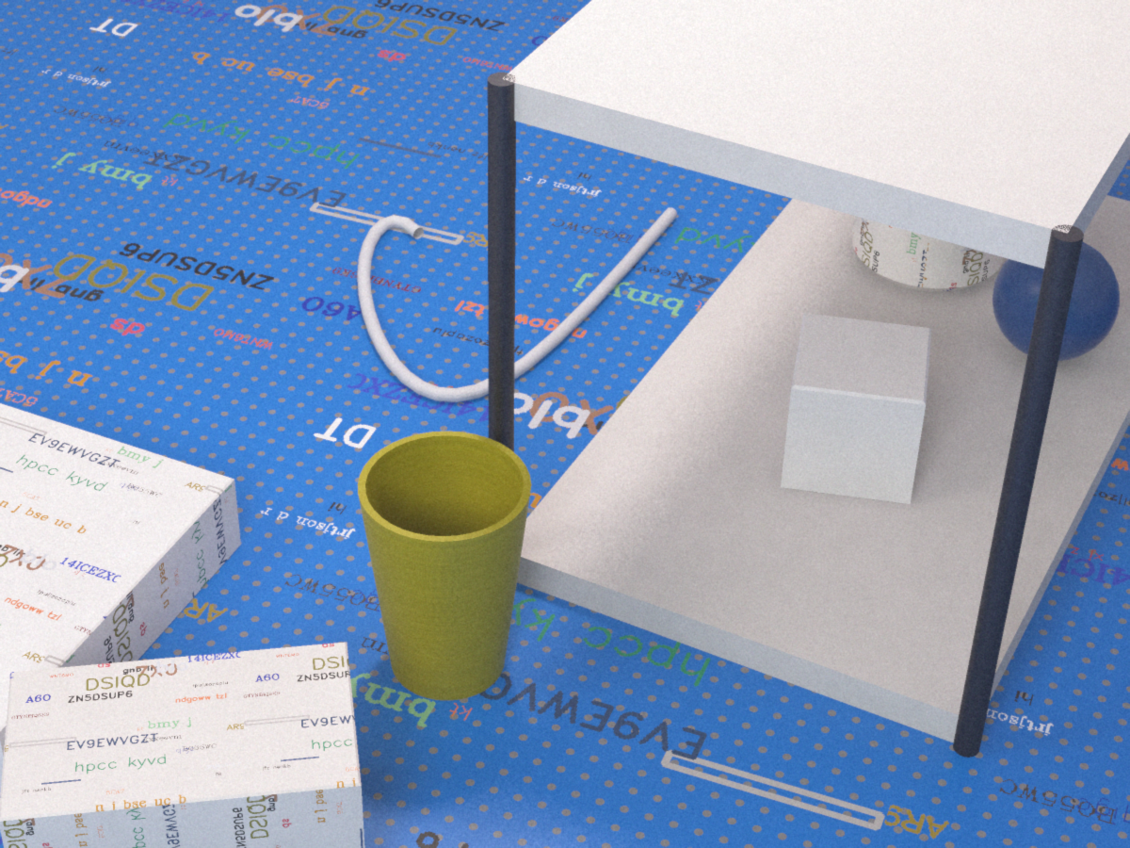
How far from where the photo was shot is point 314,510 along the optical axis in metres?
0.940

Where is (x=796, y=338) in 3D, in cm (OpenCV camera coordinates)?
(11.3, -4.1, 102.5)

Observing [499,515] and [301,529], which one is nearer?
[499,515]

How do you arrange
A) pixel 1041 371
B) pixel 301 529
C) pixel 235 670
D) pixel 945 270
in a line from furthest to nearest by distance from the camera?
pixel 945 270 → pixel 301 529 → pixel 235 670 → pixel 1041 371

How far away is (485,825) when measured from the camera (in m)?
0.796

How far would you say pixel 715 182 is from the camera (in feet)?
3.834

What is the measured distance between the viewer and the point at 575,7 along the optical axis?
133.3 centimetres

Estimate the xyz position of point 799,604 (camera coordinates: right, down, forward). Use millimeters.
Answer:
(98, 75, 874)

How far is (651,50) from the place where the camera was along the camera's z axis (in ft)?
2.557

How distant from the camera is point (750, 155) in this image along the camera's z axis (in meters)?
0.727

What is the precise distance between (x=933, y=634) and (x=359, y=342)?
0.335 metres

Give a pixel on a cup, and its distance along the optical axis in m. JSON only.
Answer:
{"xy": [445, 577], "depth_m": 0.796}

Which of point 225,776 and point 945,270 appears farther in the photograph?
point 945,270

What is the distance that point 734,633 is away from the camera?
86.0 cm

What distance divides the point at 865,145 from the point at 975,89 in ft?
0.200

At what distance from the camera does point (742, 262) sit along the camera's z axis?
3.534 feet

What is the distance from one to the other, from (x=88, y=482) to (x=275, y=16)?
1.665 feet

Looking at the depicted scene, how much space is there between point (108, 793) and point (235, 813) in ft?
0.142
